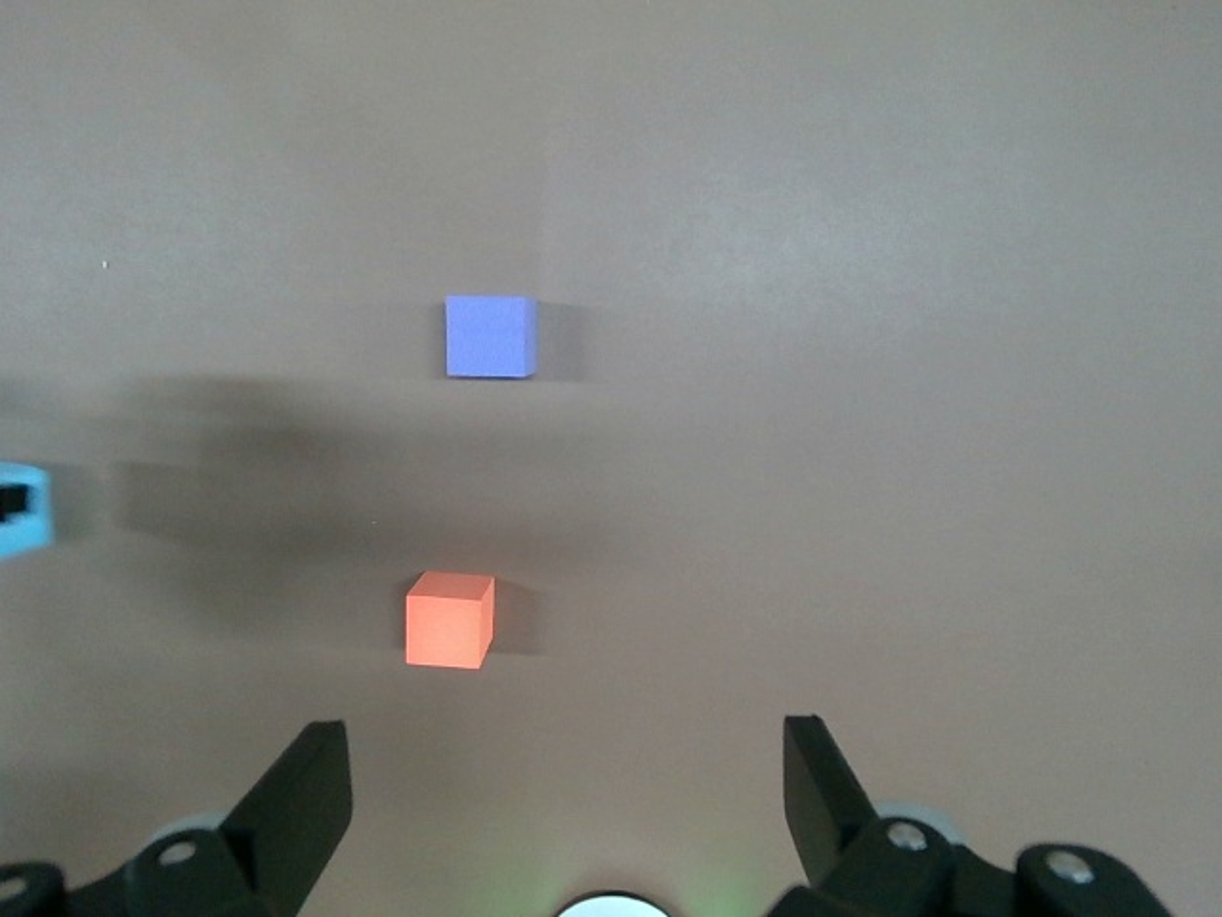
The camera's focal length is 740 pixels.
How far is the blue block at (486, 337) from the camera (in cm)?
55.5
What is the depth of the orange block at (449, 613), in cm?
63.4
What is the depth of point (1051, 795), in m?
0.670
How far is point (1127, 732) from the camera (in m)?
0.655
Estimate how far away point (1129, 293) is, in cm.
58.3
